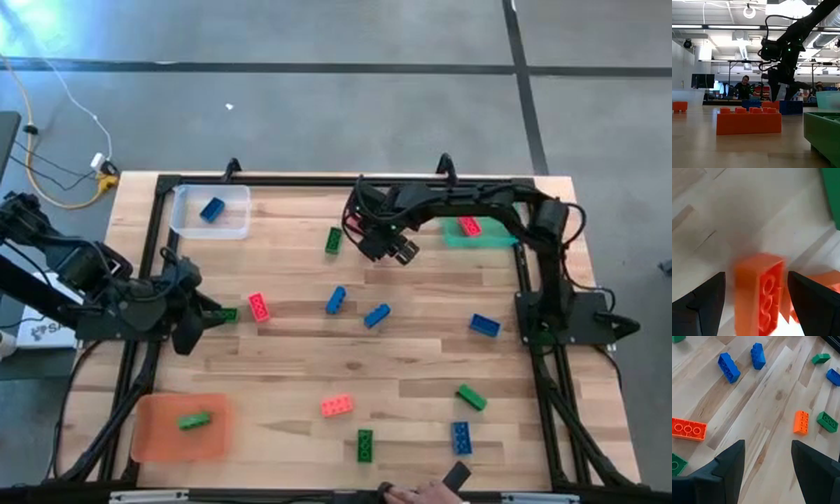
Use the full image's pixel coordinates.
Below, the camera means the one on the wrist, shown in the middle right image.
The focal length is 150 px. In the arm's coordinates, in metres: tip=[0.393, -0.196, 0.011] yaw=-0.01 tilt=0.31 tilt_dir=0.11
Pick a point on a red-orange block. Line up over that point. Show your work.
Red-orange block: at (759, 293)
Where the gripper would land: (758, 277)
Offset right in the picture: about -0.004 m
Offset up in the picture: about -0.006 m
Picture right, in the arm's axes = (cos(yaw), sin(yaw)) = (cos(-0.01), sin(-0.01)) = (1.000, -0.010)
Picture up, in the arm's axes = (-sin(yaw), cos(yaw)) = (0.010, 1.000)
Move = offset right * picture right + offset up * picture up = -0.004 * (1.000, -0.010) + (-0.006) * (0.010, 1.000) = (-0.004, -0.006) m
Target = tip + move = (0.393, -0.196) + (-0.004, -0.006) = (0.389, -0.202) m
Length of the move = sqrt((-0.004)^2 + (-0.006)^2) = 0.007 m
Lined up before moving (within 0.02 m)? 0.007 < 0.02, so yes
